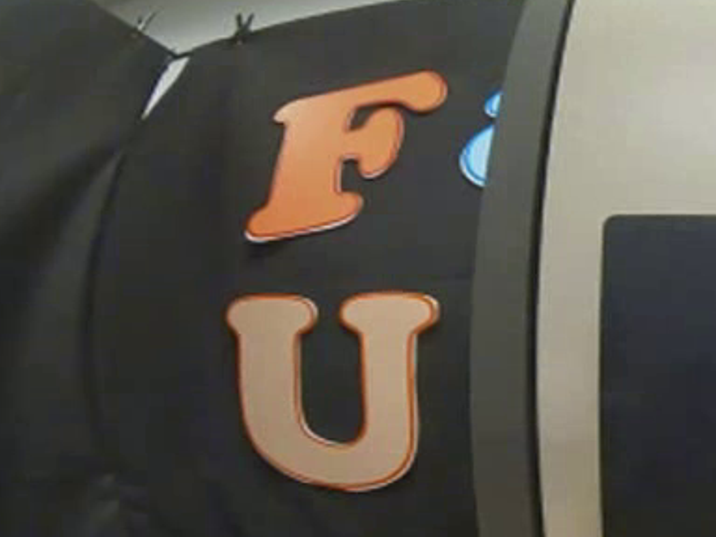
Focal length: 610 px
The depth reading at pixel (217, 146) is 1.00 metres.
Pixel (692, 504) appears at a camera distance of 0.10 metres.
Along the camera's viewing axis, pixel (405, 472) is 0.70 metres out.
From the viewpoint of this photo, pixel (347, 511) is 0.73 metres away.
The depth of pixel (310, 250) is 0.83 metres.
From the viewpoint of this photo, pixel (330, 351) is 0.78 metres away.
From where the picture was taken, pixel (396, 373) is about 0.72 metres away.
